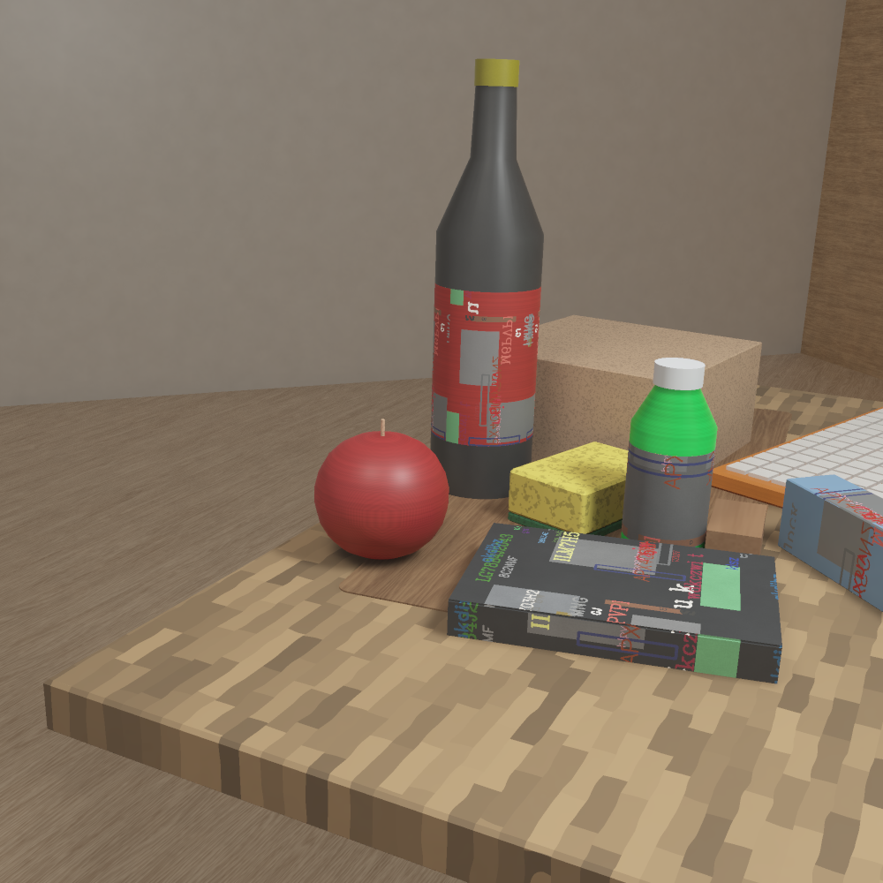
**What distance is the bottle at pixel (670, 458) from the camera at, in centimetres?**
65

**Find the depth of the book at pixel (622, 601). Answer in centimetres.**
58

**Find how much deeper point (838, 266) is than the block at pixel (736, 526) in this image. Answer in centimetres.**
411

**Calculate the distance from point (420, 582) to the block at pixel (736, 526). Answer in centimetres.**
20

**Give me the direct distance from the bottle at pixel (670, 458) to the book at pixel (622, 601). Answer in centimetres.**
11

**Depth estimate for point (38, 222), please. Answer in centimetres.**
368

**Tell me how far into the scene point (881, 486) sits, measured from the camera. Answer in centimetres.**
78

